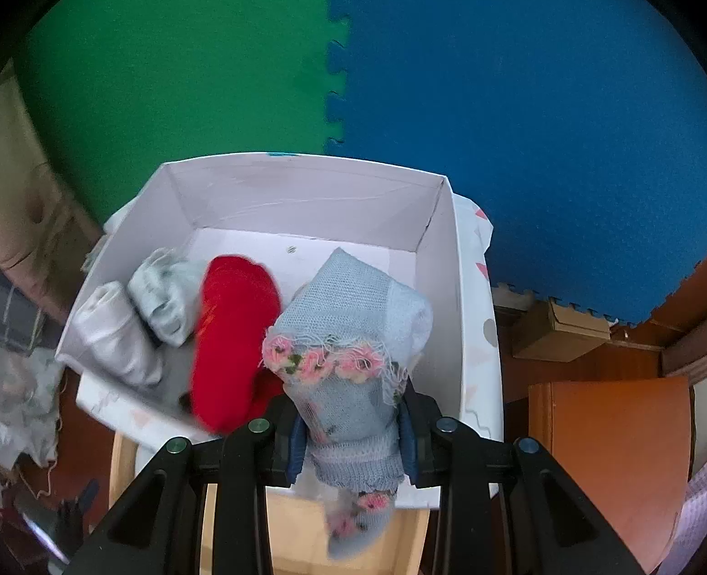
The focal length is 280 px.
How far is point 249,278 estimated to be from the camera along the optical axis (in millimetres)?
164

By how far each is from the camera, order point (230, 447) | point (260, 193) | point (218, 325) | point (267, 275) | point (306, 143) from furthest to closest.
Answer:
1. point (306, 143)
2. point (260, 193)
3. point (267, 275)
4. point (218, 325)
5. point (230, 447)

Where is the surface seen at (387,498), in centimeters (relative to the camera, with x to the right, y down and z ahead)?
(1.4, 8.3, 8.7)

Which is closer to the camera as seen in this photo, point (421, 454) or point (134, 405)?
point (421, 454)

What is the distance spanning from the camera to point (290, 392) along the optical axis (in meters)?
0.09

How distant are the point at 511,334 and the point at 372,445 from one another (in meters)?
0.80

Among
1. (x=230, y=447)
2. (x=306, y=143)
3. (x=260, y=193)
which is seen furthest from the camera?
(x=306, y=143)

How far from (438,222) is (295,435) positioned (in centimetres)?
20.5

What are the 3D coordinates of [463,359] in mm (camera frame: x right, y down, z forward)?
(59, 38, 139)

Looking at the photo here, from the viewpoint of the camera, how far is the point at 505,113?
0.860ft

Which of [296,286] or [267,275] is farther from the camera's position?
[296,286]

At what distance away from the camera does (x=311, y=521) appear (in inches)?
10.52

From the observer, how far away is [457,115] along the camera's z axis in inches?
11.21

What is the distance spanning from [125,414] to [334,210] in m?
0.31

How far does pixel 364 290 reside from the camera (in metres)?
0.10

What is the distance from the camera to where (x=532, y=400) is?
0.738ft

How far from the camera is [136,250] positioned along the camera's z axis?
0.21m

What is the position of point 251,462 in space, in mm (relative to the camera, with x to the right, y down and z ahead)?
(-27, 46, 60)

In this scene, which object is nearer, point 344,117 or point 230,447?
point 230,447

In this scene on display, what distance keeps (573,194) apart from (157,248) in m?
0.57

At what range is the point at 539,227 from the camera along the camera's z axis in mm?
399

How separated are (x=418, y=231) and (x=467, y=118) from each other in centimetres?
17.3

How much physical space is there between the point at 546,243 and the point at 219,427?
542mm
